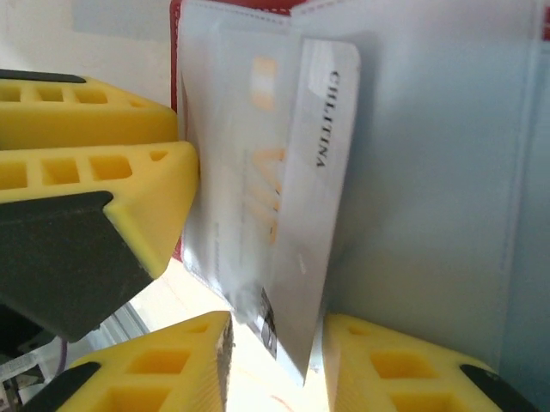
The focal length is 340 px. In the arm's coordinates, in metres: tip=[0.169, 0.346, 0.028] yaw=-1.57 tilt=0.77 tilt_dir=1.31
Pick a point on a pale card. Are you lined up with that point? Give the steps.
Pale card: at (293, 215)
Where the gripper would land, going straight down: (285, 321)
Offset right in the image: about 0.002 m
Offset up in the image: about 0.032 m
Image right, in the arm's axes = (cos(yaw), sin(yaw)) = (cos(-1.57), sin(-1.57)) = (0.001, -1.000)
Image up, in the arm's axes = (-sin(yaw), cos(yaw)) = (1.000, 0.001)
Move = offset right * image right + offset up * image up = 0.002 * (0.001, -1.000) + 0.032 * (1.000, 0.001) = (0.032, -0.002) m
Goal = tip + move = (0.169, 0.346) + (0.032, -0.002) = (0.201, 0.344) m
Length of the move = sqrt(0.032^2 + (-0.002)^2) = 0.032 m
Lined up (within 0.02 m)? 0.032 >= 0.02, so no
